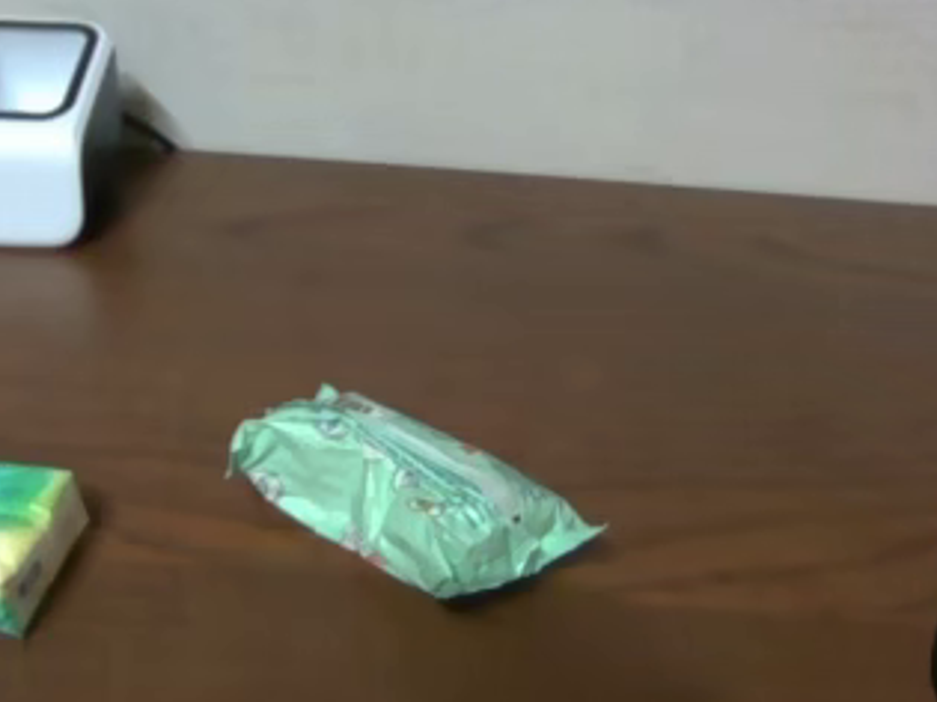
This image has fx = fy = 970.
Input: How long is it, the green packet at (397, 492) in centimetres?
Output: I'd put the green packet at (397, 492) at 10.7 cm.
Input: Planning a pinch grasp on the green packet at (397, 492): how wide is it in centimetres?
Output: I'd say 4.8 cm.
Input: Estimate the distance from the camera to the green packet at (397, 492). Report lengths in centimetres.
Output: It's 30.7 cm away.
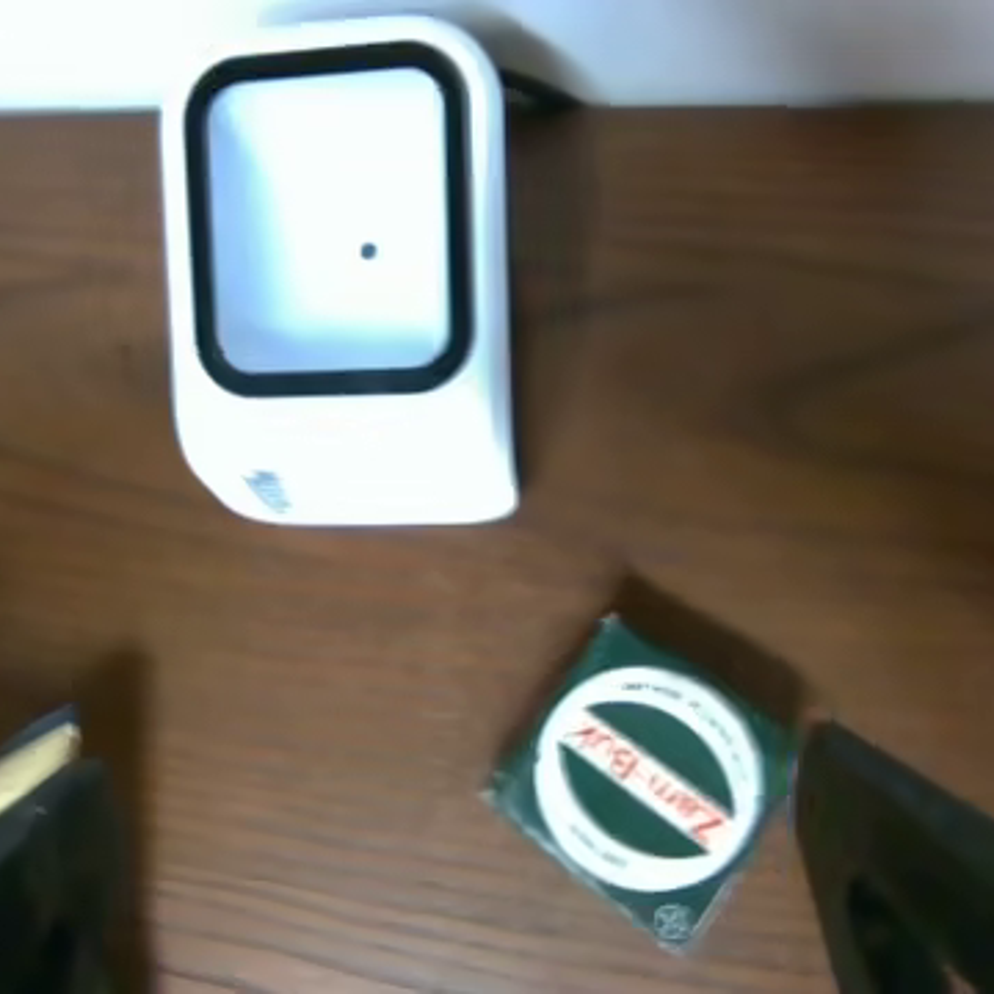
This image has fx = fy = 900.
Input: Planning a pinch grasp on the green box: how wide is it in centimetres?
Output: I'd say 6.0 cm.
Input: Estimate the distance from the camera to the green box. Report lengths in centimetres.
Output: It's 23.0 cm away.
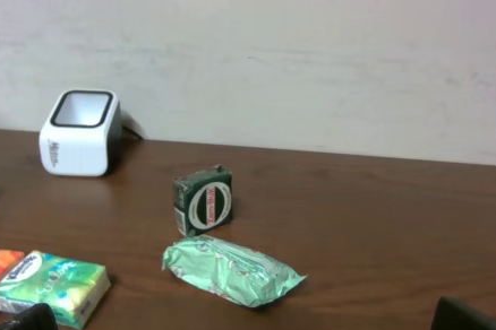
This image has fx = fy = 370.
Input: Estimate the distance from the camera to the green packet at (222, 267). Report lengths in centimetres.
Output: It's 31.0 cm away.
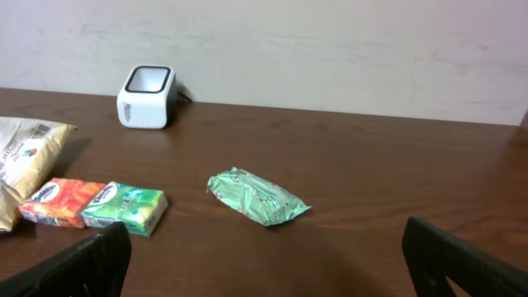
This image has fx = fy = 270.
Input: Estimate the distance from the camera to the green packet at (252, 195). Report lengths in centimetres.
Output: It's 30.9 cm away.
